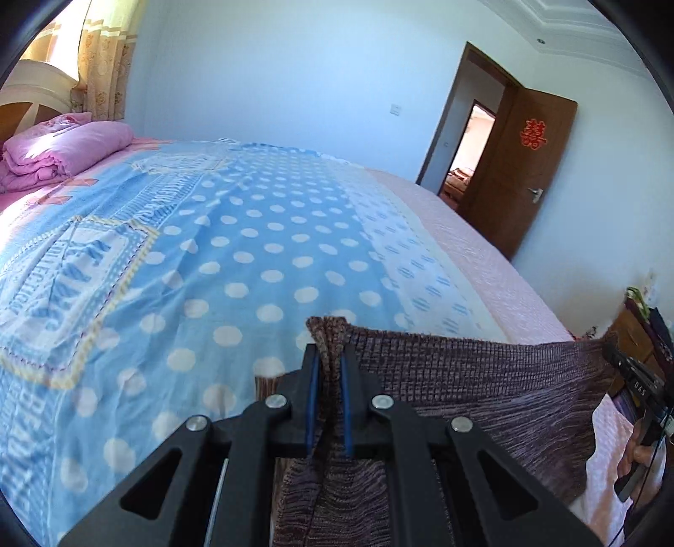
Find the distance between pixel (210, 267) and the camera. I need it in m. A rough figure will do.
0.32 m

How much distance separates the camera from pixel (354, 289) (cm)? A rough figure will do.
36 cm

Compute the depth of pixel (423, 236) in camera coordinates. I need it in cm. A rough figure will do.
61 cm

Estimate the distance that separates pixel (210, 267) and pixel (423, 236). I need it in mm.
505 mm

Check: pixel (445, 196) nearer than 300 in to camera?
yes

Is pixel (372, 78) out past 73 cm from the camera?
yes

